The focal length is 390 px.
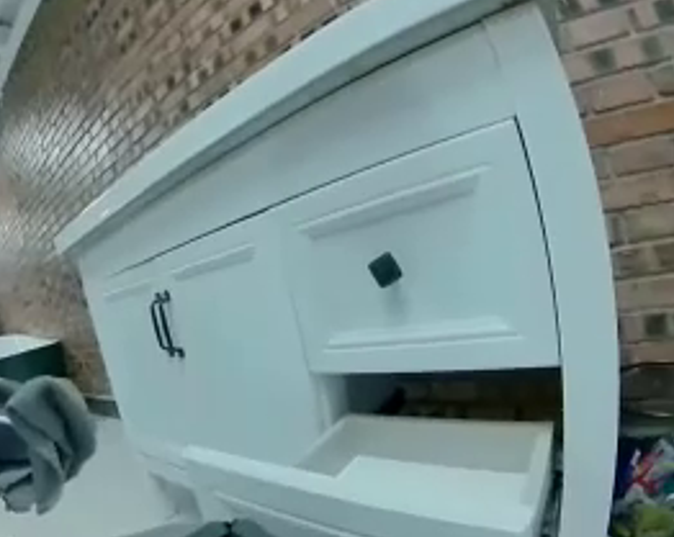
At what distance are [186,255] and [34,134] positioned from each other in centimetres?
218.9

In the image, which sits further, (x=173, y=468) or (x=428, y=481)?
(x=173, y=468)

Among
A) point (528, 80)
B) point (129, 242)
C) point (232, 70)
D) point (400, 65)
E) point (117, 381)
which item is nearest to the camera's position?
point (528, 80)

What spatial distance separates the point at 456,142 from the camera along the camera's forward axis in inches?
14.60

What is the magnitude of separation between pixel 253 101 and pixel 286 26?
0.675 m

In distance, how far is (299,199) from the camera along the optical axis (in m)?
0.469

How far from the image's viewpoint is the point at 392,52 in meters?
0.377

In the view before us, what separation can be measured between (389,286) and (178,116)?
43.47 inches

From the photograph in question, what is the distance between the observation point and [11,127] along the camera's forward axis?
2106 mm

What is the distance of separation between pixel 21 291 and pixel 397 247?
326.2 centimetres

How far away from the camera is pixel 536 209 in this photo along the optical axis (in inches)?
13.58

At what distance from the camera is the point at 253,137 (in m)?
0.490

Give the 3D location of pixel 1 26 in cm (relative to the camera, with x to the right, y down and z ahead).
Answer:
(-228.2, -193.5, 201.0)

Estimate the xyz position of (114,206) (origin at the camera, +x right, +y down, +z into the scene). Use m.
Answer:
(-0.389, -0.123, 0.623)

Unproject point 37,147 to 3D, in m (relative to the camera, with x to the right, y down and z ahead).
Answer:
(-1.747, -0.816, 1.895)

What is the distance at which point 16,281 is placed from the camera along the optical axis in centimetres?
248.2

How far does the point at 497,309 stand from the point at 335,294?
18.1 cm

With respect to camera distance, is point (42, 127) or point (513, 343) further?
point (42, 127)

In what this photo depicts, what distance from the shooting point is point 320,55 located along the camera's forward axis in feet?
1.270

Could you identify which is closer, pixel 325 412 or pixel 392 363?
pixel 392 363

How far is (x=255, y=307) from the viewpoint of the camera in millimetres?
534

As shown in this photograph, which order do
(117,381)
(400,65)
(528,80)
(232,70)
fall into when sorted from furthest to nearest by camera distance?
(232,70) → (117,381) → (400,65) → (528,80)

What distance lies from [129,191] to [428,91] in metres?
0.481
